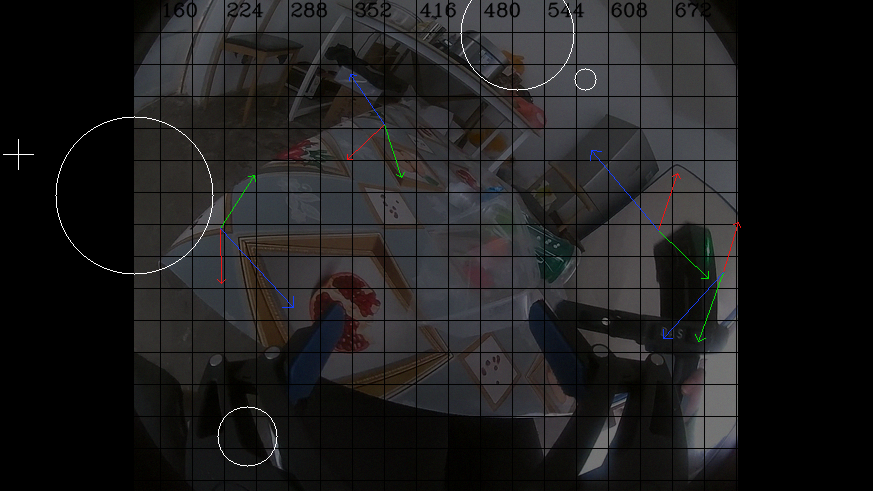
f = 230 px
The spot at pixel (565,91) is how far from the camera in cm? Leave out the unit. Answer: 172.8
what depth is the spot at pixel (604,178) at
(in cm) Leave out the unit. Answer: 165.5
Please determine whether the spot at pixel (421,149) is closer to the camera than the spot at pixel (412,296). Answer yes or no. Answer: no
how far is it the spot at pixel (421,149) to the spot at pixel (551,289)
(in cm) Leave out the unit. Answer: 40.4
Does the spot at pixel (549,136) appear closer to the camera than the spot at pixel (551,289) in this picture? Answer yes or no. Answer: no
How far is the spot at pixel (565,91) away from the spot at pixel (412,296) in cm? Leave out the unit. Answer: 255.7
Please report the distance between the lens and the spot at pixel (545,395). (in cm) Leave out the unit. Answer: 21.4
